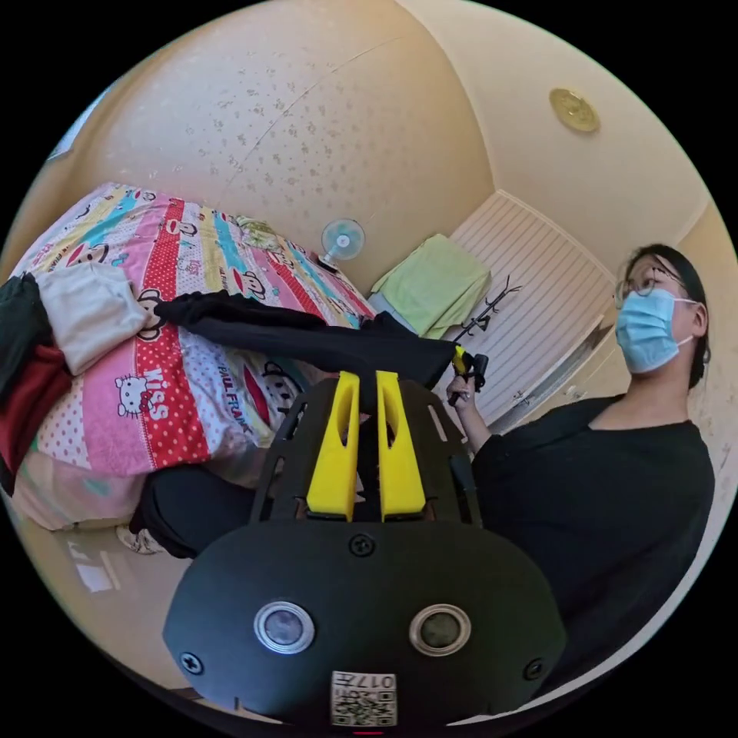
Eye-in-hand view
Q1. Need the closer of the spot at <281, 211> and the spot at <410, 237> to the camera.
A: the spot at <281, 211>
B: the spot at <410, 237>
A1. A

Q2. how far is it the spot at <410, 237> to the spot at <488, 246>
A: 232 centimeters
B: 110 centimeters
A2. B

Q3. Could you check if the spot at <503, 366> is closer to the camera than 100 centimeters?
A: No
B: Yes
A3. A

